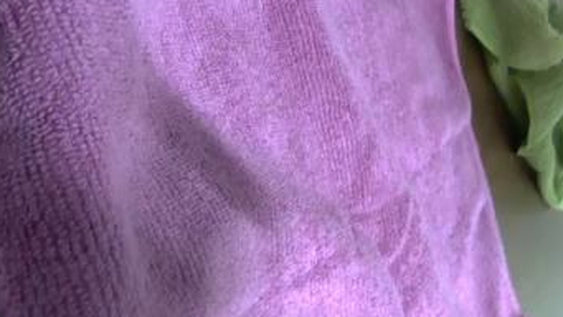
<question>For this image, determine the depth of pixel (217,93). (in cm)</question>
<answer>Maybe 15.4 cm.</answer>
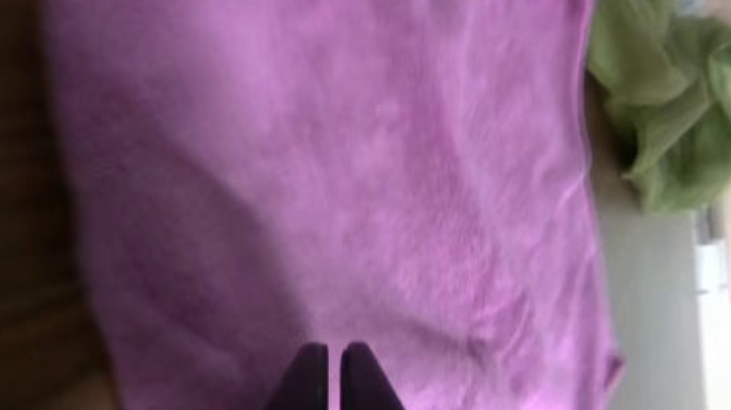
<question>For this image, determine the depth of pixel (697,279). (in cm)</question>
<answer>Maybe 71.1 cm.</answer>
